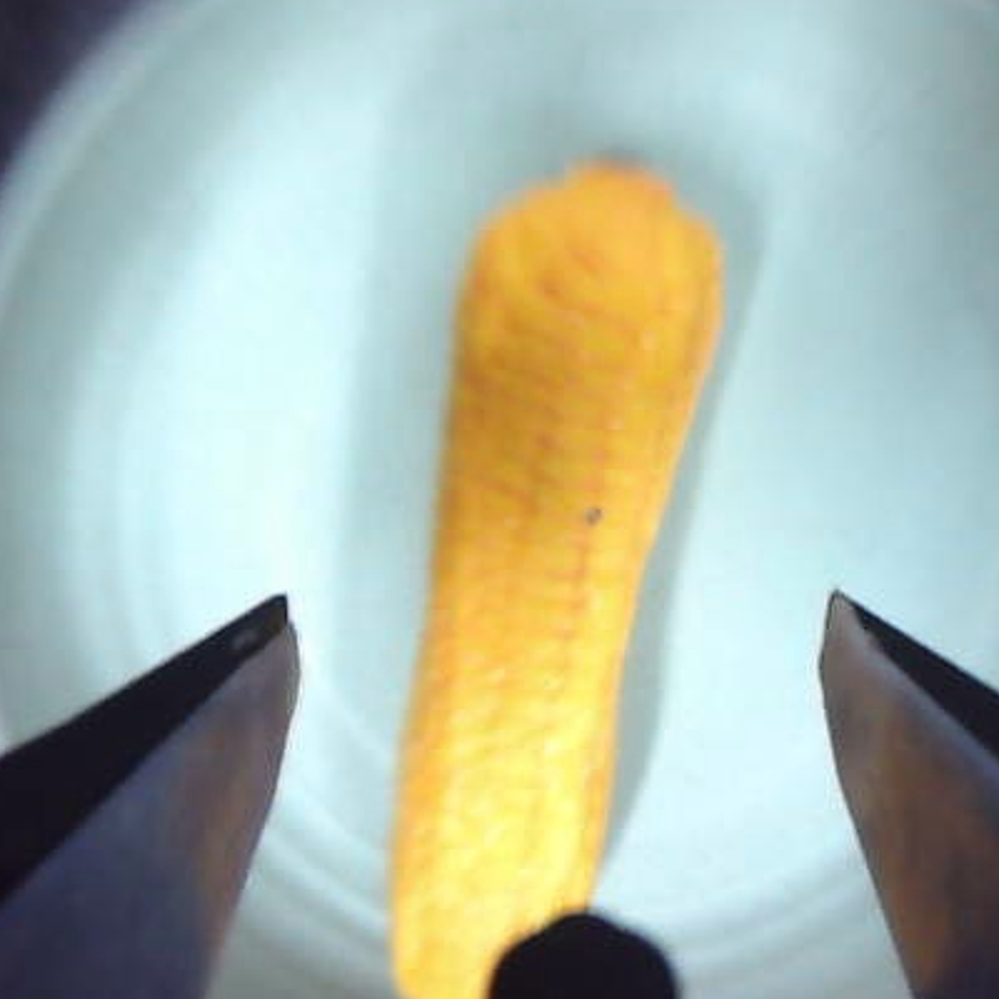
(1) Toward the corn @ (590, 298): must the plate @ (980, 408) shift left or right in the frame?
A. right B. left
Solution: B.
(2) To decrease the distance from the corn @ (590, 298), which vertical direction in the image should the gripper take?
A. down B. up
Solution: B.
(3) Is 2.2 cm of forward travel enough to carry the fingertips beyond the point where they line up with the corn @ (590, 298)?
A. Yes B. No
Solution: B.
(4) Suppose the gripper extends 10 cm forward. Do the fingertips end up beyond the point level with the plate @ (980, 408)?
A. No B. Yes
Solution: B.
